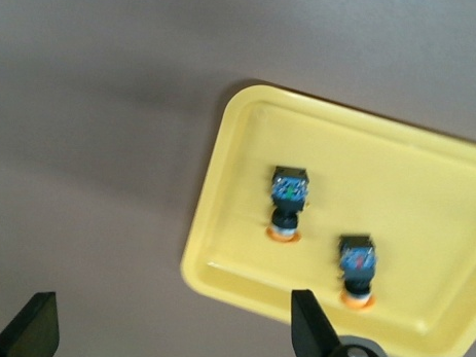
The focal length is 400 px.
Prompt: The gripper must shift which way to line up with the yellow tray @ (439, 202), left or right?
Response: The yellow tray @ (439, 202)? right.

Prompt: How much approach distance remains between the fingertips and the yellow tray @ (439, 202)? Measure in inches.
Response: 9.6 in or so.

